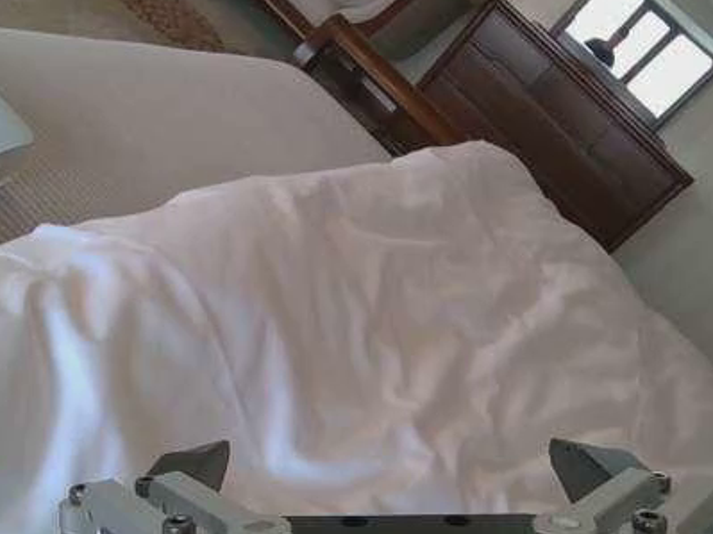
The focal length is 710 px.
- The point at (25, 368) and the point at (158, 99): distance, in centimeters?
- Looks like 82.4cm.
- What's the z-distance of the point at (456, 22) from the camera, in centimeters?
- Looks like 331.5cm.
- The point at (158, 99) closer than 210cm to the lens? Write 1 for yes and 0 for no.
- 1
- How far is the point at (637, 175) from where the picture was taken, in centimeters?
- 300.5cm from the camera.
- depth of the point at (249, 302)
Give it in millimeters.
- Maybe 437mm.
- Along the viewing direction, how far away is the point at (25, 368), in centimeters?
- 30.2cm, roughly.
